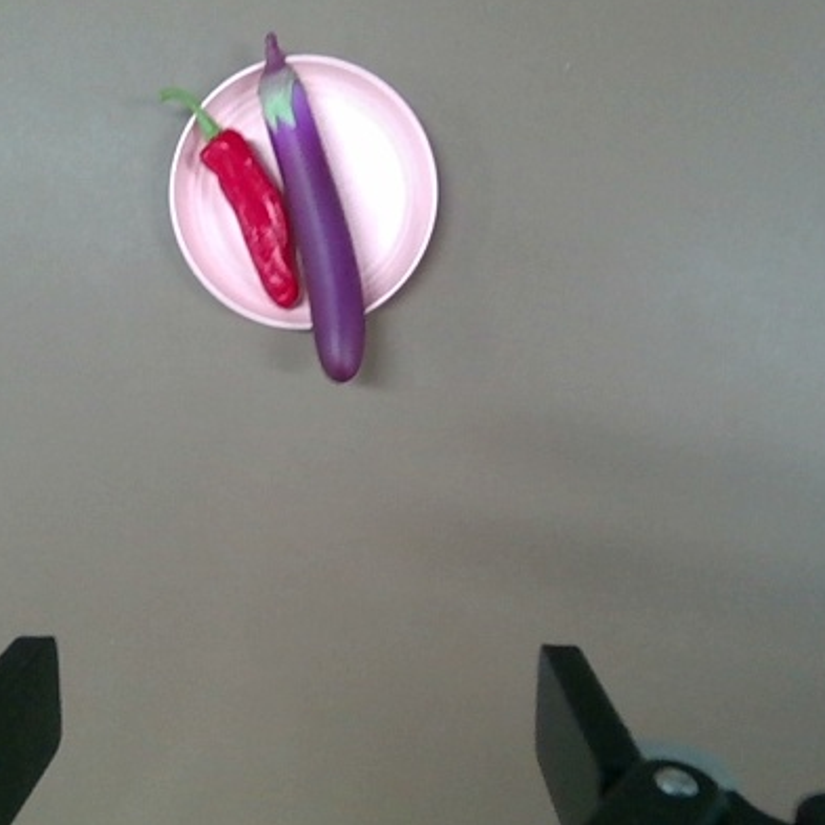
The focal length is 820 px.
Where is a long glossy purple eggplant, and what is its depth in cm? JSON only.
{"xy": [328, 255], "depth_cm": 57.3}
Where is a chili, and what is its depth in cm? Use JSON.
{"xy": [252, 196], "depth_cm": 58.8}
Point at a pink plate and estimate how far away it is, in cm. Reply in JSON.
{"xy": [374, 135], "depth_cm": 61.6}
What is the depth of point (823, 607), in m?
0.652
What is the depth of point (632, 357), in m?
0.635
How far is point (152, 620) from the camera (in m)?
0.670
